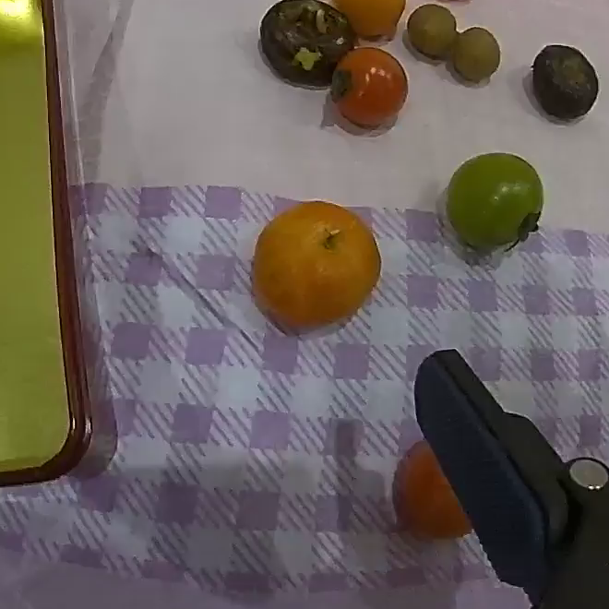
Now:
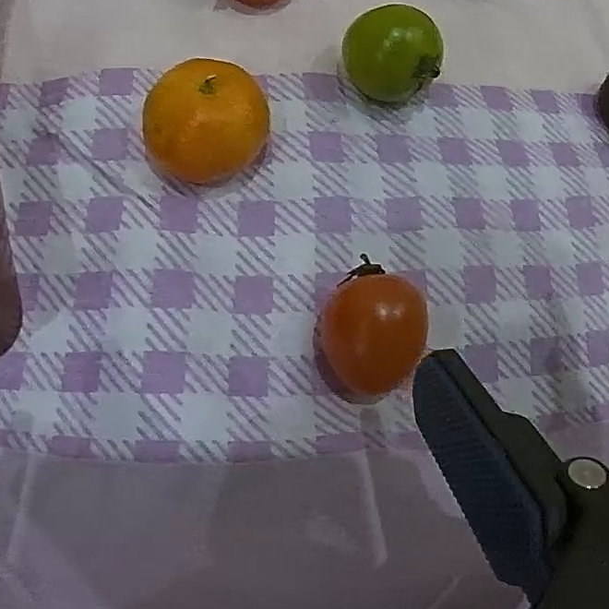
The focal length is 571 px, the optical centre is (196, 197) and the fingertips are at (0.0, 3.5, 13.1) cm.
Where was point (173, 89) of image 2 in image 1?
[293, 238]
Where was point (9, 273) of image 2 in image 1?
[105, 396]
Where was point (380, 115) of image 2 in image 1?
[474, 260]
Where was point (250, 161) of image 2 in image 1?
[354, 307]
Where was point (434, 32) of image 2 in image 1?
[538, 186]
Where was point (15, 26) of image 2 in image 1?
[110, 117]
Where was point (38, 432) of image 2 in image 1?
[131, 555]
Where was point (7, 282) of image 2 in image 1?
[103, 405]
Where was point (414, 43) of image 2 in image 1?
[520, 199]
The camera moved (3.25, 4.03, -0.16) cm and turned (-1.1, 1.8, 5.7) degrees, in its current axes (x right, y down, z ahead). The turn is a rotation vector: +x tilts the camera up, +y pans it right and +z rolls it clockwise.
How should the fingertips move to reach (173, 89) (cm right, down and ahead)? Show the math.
In image 1: (293, 238)
Lens distortion: small
With the camera's turn undone = (293, 238) rotated by (1.1, -1.8, -5.7) degrees = (278, 218)
Disparity in y = 218 - 89 = 129 px
Pixels from centre = 218 - 197 = 21 px
Depth = (focal length * move down - pixels from centre * move ahead) / disparity = (571 * 4.03 - 21 * (-0.16)) / 129 = (2301.13 - (-3.36)) / 129 = 2304.49 / 129 = 17.9 cm
Right of the camera = (x - centre x) * depth / focal length = (173 - 196) * 17.9 / 571 = -0.7 cm
Down from the camera = (y - centre y) * depth / focal length = (89 - 197) * 17.9 / 571 = -3.4 cm
Offset = (right, down, depth) - fingertips = (-0.7, -3.4, 17.9) - (0.0, 3.5, 13.1) = (-0.7, -6.9, 4.8) cm
Between the fingers? no
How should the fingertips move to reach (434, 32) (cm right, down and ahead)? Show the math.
In image 1: (538, 186)
Lens distortion: too large to triangulate
Depth ≈ 18.4 cm
Right of the camera ≈ 8.4 cm
Down from the camera ≈ -5.9 cm
Offset = (right, down, depth) - fingertips = (8.4, -5.9, 18.4) - (0.0, 3.5, 13.1) = (8.4, -9.4, 5.3) cm
Between the fingers? no
